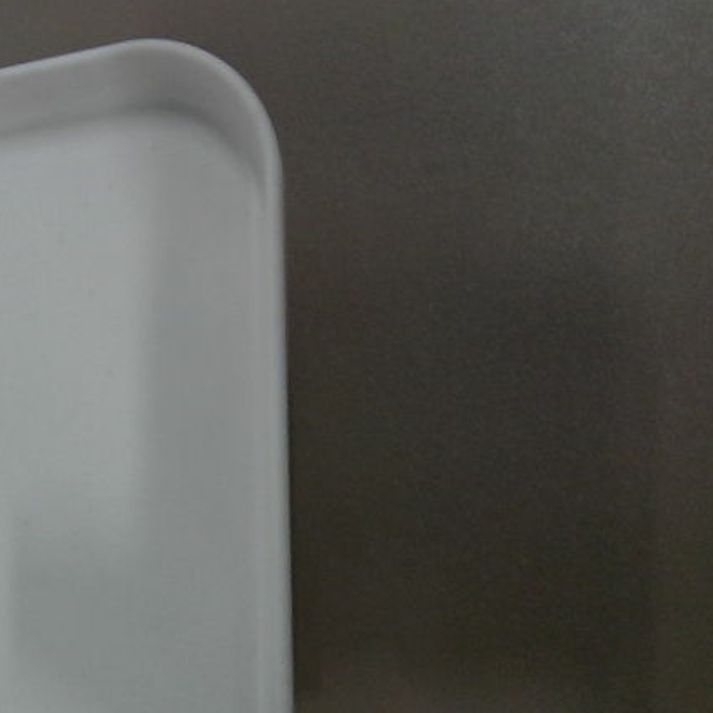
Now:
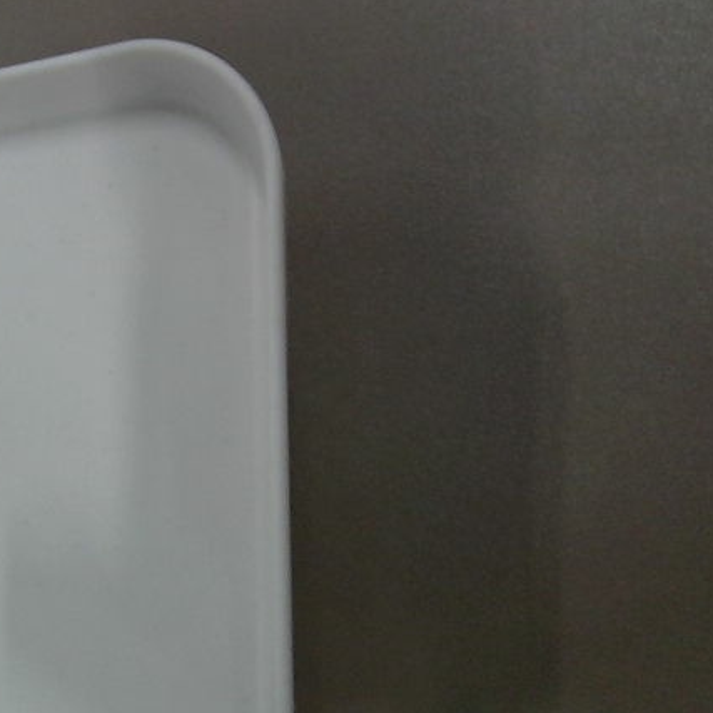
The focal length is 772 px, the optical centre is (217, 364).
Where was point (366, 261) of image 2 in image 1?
[353, 289]
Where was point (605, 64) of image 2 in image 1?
[573, 111]
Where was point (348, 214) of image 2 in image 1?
[337, 245]
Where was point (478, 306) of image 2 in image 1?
[454, 333]
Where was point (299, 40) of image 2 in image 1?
[295, 83]
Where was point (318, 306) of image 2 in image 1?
[308, 330]
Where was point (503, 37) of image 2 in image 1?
[481, 84]
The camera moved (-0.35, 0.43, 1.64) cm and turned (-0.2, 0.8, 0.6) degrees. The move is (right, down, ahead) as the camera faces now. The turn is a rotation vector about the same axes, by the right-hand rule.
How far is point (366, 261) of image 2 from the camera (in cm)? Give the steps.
Match in image 1: (353, 289)
Lens distortion: small
Without the rotation = (353, 289) rotated by (0.2, -0.8, -0.6) degrees = (341, 285)
Disparity in x = 341 − 366 = -25 px
Pixels from centre = 341 − 217 = 124 px
Depth = (focal length × move right − pixels from centre × move ahead) ÷ disparity = (772 × (-0.35) − 124 × 1.64) ÷ (-25) = (-270.2 − 203.36) ÷ (-25) = -473.56 ÷ (-25) = 18.9 cm
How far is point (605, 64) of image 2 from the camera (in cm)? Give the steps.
Match in image 1: (573, 111)
Lens distortion: small
Without the rotation = (573, 111) rotated by (0.2, -0.8, -0.6) degrees = (558, 106)
Disparity in x = 558 − 605 = -47 px
Pixels from centre = 558 − 217 = 341 px
Depth = (focal length × move right − pixels from centre × move ahead) ÷ disparity = (772 × (-0.35) − 341 × 1.64) ÷ (-47) = (-270.2 − 559.24) ÷ (-47) = -829.44 ÷ (-47) = 17.6 cm
